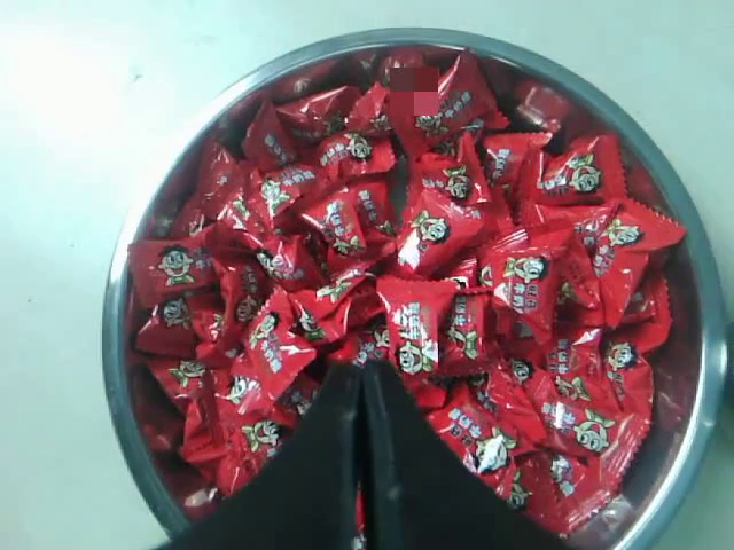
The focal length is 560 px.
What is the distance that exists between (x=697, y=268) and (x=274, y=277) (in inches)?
6.37

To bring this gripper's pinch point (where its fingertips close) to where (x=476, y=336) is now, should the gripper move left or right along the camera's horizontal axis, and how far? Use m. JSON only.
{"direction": "right", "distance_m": 0.043}

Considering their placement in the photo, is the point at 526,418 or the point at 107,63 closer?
the point at 526,418

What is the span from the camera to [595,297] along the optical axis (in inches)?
8.76

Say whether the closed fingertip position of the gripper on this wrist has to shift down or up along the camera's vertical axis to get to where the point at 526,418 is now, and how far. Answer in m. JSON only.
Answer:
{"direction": "down", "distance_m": 0.032}

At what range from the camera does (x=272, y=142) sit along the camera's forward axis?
0.238 m

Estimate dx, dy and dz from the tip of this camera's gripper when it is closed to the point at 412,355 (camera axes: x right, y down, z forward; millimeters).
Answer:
(18, 7, 89)

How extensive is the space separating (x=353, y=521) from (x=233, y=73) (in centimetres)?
25.7

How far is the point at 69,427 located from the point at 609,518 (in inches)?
9.09

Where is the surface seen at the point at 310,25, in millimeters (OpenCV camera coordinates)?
(-28, -113, 284)

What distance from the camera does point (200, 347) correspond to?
0.784 ft

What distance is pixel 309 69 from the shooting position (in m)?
0.242

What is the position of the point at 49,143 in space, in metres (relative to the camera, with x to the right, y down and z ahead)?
(-0.159, -0.054, 0.287)

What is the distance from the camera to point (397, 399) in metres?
0.097

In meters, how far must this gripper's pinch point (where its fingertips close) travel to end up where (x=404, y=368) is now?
0.093

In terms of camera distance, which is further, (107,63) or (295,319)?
(107,63)

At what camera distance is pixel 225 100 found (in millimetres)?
240

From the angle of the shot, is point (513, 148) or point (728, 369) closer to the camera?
point (728, 369)

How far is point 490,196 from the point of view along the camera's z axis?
0.237 m

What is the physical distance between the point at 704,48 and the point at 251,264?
22.7cm

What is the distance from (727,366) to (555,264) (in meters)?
0.067

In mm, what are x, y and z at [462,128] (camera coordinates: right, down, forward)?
(41, -52, 241)

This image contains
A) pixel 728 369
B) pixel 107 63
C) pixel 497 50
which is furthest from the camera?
pixel 107 63

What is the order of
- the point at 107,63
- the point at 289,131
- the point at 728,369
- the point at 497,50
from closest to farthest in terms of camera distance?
the point at 728,369
the point at 497,50
the point at 289,131
the point at 107,63

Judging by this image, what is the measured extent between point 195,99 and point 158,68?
0.087ft

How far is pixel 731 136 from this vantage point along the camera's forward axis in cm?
25.2

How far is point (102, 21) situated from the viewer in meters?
0.297
